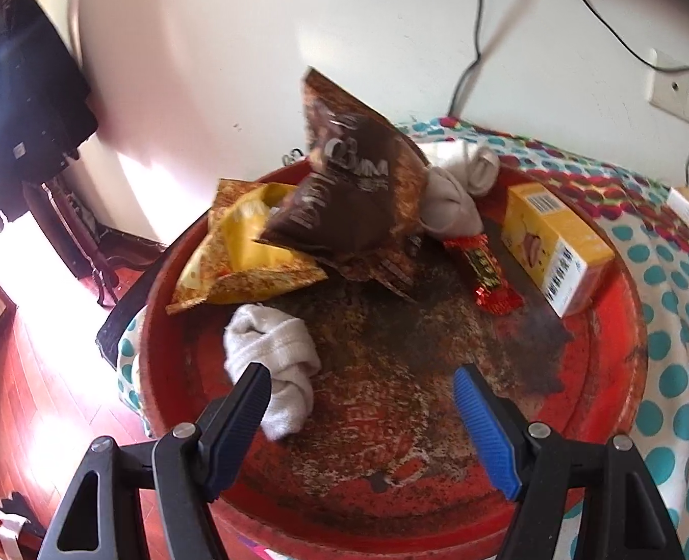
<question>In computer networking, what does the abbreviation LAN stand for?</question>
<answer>Local area network</answer>
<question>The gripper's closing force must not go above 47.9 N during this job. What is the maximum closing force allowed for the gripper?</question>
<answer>47.9 N</answer>
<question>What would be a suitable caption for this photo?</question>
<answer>A gripper reaches over a worn round tray holding snacks and rolled-up white fabric.</answer>
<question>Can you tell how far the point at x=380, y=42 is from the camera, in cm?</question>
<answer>approx. 36.2 cm</answer>
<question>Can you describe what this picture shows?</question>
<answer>Two dark gripper fingers hover over a scuffed red tray with snack packets, a yellow box and white fabric items, set on a dotted cloth near a white wall.</answer>
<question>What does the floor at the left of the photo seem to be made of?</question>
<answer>The floor seems to be made of wood or a wood-look material.</answer>
